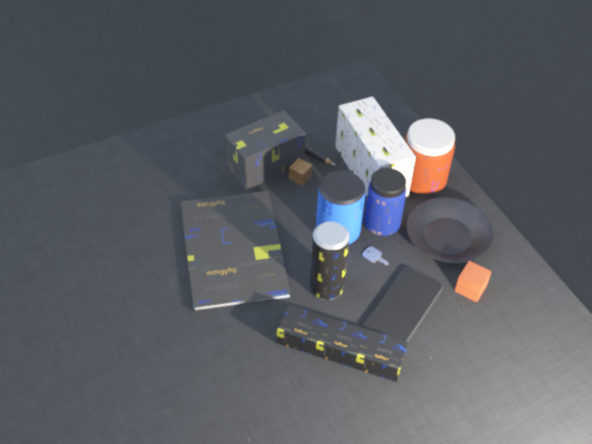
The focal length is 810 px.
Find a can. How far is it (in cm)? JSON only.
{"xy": [341, 201], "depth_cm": 126.1}
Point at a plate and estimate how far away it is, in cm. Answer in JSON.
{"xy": [450, 229], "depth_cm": 136.7}
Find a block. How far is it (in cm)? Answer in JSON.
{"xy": [301, 171], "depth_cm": 141.4}
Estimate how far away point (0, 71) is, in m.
2.63
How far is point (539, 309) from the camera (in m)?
1.27
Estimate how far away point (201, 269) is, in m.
1.29
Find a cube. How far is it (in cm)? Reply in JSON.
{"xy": [473, 281], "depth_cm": 125.5}
